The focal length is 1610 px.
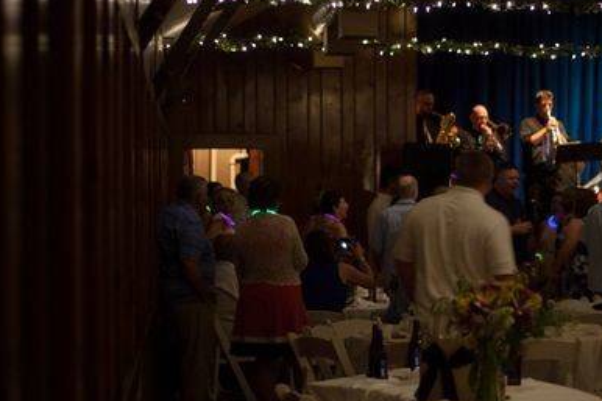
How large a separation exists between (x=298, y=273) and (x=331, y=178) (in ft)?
39.6

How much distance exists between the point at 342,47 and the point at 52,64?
15.1m

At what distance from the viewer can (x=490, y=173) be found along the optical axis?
6.48m

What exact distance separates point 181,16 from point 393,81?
6.22m

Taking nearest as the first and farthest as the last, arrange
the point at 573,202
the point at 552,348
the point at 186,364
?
the point at 552,348 → the point at 186,364 → the point at 573,202

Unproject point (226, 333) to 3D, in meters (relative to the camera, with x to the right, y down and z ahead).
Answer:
(-0.50, 0.90, 11.02)

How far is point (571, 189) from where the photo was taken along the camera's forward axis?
1355 cm

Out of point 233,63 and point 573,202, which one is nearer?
point 573,202

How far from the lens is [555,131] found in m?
20.8

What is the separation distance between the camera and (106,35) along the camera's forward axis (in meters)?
5.00

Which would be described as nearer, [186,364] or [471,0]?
[186,364]

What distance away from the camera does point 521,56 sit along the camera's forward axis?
2259cm

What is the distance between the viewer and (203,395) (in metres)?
10.6

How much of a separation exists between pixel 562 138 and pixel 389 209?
1056 centimetres

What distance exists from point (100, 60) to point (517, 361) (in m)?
2.06

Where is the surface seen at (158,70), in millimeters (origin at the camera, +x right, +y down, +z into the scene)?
(-1161, -1057, 13242)

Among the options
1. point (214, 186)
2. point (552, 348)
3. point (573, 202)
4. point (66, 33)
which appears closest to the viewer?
point (66, 33)

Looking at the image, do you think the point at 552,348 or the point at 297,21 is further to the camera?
the point at 297,21

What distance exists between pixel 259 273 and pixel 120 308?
3481 mm

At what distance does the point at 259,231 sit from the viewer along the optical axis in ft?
31.1

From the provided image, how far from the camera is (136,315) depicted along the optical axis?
830cm

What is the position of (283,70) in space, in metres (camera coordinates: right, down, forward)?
(-0.24, -1.75, 21.76)

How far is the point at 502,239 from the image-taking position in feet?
21.0
